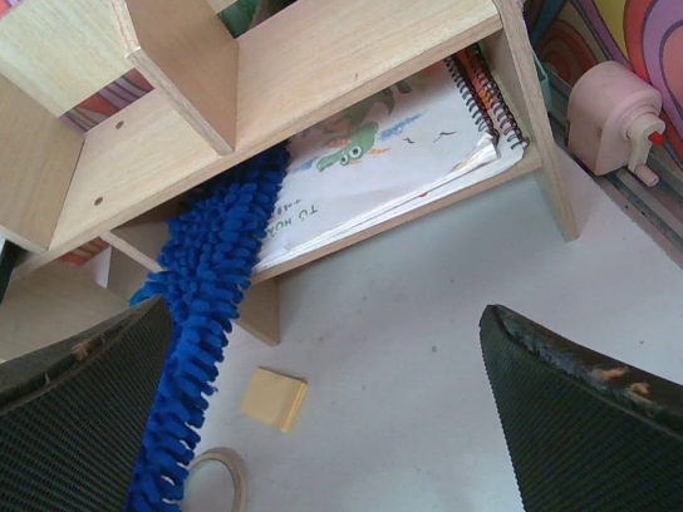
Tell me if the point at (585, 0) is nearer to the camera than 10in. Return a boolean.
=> False
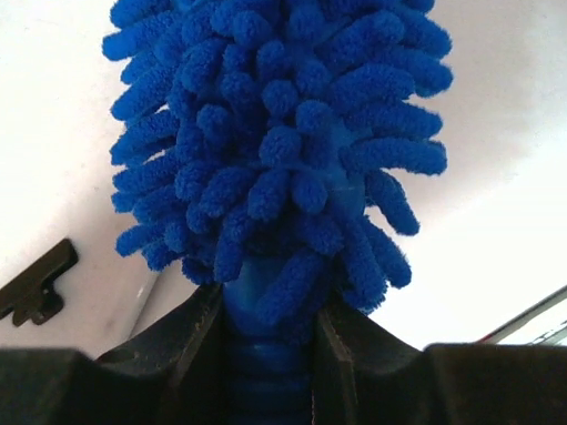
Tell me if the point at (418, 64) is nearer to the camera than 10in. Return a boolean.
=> True
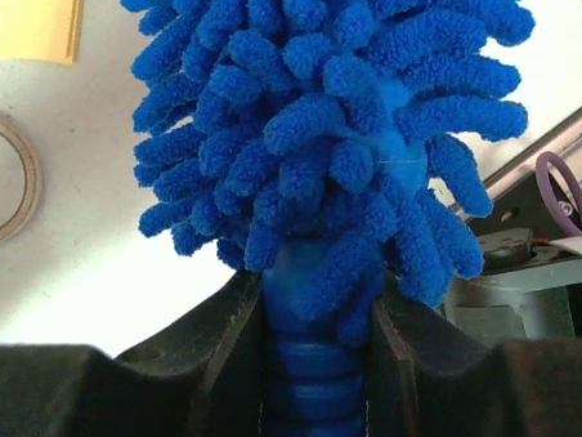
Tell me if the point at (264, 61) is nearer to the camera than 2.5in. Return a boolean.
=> False
